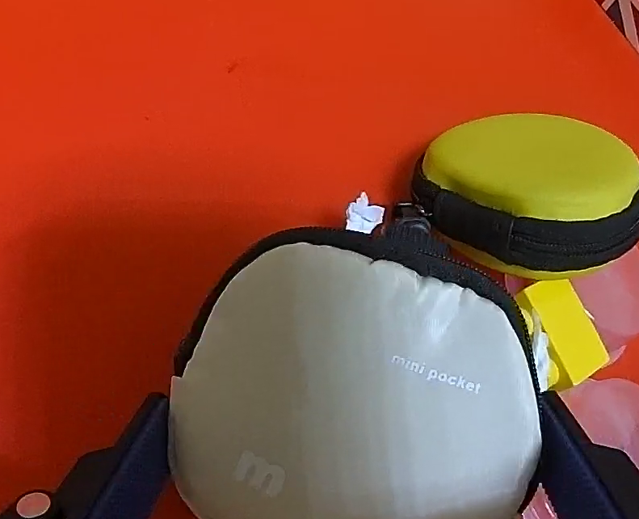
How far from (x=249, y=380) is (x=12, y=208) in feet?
0.31

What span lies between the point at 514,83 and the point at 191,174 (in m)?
0.17

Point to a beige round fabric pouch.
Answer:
(355, 412)

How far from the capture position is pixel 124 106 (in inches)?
6.25

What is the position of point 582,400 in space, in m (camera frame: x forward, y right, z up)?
(0.150, 0.090, -0.049)

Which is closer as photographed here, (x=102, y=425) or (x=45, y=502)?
(x=45, y=502)

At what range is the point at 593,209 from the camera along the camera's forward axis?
12.1 centimetres

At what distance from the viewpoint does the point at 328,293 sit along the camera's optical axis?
105mm

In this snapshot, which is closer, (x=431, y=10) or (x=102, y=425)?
(x=102, y=425)

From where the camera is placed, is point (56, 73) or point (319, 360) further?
point (56, 73)

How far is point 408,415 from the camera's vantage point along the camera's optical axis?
0.10m

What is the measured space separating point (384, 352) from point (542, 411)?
39 mm

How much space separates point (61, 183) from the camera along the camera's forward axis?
140 mm

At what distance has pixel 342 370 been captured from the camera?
100 millimetres

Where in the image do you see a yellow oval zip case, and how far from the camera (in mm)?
(534, 193), 124 mm

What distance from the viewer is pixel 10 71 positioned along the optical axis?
0.15 meters

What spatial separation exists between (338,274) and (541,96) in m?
0.19

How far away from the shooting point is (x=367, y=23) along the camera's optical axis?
0.21 metres

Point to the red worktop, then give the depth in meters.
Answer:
(25,88), 0.151 meters

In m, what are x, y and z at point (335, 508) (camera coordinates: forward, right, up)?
(0.093, 0.003, -0.051)
